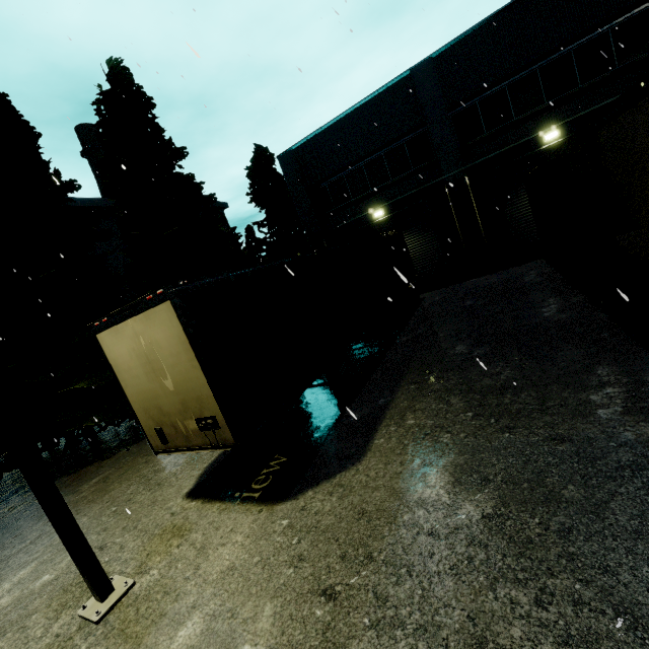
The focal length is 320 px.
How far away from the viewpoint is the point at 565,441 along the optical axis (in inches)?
159

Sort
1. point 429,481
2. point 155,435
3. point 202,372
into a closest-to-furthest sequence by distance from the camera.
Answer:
1. point 429,481
2. point 202,372
3. point 155,435

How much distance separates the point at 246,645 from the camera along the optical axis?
10.2ft

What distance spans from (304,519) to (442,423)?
8.64ft

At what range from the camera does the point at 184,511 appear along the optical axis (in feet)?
18.9

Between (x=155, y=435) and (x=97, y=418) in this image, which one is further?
(x=97, y=418)

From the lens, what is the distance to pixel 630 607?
2.34m

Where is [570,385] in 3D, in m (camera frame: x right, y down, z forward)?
(3.84, 0.96, 5.07)

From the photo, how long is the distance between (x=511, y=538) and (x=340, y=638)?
183 cm

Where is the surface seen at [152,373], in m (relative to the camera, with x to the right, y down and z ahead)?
(-2.70, 0.77, 5.10)

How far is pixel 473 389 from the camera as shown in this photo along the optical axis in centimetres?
605

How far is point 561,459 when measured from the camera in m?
3.80

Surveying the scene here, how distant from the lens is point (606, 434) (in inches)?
154

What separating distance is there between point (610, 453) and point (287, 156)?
1929 cm

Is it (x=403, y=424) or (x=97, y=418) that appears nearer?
(x=403, y=424)

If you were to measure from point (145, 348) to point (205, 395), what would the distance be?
1.25 metres

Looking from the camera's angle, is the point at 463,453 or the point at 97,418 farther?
the point at 97,418

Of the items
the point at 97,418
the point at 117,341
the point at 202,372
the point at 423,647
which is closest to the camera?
the point at 423,647

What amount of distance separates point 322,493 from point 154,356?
129 inches

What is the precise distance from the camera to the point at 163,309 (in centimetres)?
452

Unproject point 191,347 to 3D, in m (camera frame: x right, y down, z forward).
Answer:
(-1.86, 0.32, 4.52)

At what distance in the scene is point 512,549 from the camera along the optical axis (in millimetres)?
3035

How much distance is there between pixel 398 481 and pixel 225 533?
2644 mm
